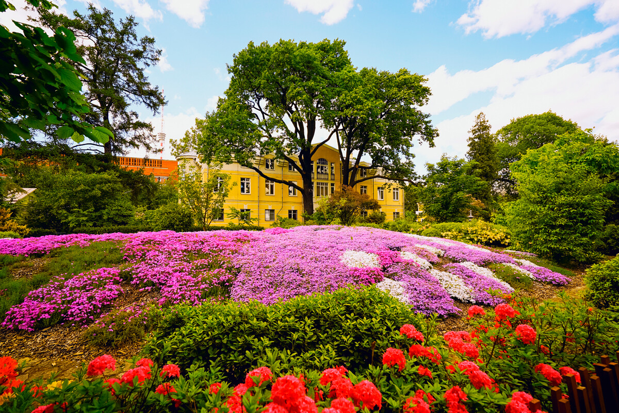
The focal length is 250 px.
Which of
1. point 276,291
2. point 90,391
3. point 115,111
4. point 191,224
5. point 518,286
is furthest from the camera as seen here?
point 115,111

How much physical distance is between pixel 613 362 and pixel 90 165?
26.8m

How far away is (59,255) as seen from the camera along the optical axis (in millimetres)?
7094

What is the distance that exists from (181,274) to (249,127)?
1782cm

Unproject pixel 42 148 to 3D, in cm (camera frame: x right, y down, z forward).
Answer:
(-1936, -423, 1814)

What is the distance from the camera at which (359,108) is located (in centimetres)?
2191

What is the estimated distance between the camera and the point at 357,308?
3084mm

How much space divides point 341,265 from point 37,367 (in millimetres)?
5422

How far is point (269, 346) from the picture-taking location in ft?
8.48

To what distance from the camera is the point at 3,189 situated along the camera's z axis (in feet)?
44.5

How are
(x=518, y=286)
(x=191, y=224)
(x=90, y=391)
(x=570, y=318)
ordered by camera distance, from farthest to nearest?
(x=191, y=224) → (x=518, y=286) → (x=570, y=318) → (x=90, y=391)

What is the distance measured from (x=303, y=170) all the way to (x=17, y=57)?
25.3m

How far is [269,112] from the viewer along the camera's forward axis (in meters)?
24.1

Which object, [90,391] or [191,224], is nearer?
[90,391]

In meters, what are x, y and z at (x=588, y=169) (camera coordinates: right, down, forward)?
(13.41, -1.78, 12.01)

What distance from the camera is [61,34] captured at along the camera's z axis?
2.01 metres

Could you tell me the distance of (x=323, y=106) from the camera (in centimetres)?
2408

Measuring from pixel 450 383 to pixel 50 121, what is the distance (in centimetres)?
419

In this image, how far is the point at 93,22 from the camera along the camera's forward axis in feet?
67.6

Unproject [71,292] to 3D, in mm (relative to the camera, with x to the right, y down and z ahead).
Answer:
(-4877, 1765, 5125)

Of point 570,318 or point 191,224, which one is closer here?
point 570,318

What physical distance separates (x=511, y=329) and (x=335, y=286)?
3.04m

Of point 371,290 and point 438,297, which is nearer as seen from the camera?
point 371,290
